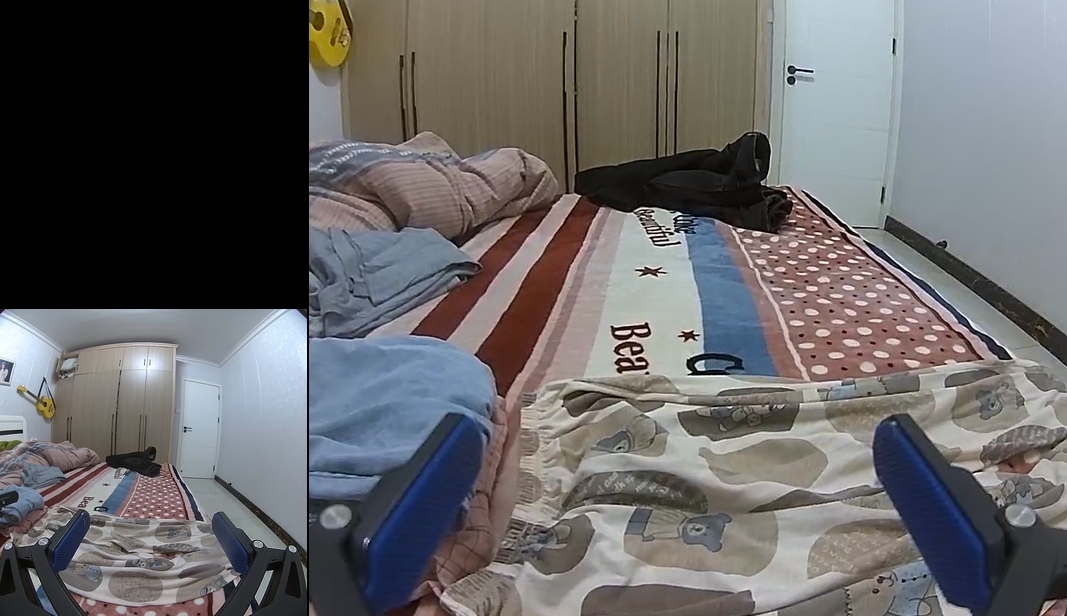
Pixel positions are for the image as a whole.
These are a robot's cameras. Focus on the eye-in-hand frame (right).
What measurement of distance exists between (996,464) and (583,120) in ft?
6.682

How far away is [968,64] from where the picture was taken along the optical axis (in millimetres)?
1816

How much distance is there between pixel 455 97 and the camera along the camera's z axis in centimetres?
181.1

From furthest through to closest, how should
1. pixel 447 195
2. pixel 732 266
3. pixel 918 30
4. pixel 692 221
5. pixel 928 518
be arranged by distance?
pixel 918 30, pixel 692 221, pixel 447 195, pixel 732 266, pixel 928 518

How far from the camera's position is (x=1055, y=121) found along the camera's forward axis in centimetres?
133.1

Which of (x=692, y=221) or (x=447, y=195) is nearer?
(x=447, y=195)

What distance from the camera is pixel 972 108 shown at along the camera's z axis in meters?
1.865

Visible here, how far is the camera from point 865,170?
9.081ft

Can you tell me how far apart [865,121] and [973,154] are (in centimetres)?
86.1

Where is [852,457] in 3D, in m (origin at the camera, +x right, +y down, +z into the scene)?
(0.136, 0.124, 0.355)

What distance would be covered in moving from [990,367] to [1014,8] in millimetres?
2007

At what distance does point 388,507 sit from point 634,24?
2154mm

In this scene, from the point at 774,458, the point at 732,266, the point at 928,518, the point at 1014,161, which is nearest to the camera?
the point at 928,518

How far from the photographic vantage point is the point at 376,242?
69.9cm

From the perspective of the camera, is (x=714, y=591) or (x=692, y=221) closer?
(x=714, y=591)

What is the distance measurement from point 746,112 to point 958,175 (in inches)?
46.85

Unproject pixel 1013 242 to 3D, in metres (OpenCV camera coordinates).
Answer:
(1.488, -0.271, 1.725)

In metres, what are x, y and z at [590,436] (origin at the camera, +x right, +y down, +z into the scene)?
(-0.086, 0.115, 0.397)

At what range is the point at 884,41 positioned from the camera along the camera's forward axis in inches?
93.70

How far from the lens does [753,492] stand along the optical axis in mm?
330

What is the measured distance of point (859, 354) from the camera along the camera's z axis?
0.539 metres

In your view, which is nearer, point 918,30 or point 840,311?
point 840,311

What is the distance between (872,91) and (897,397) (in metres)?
2.731
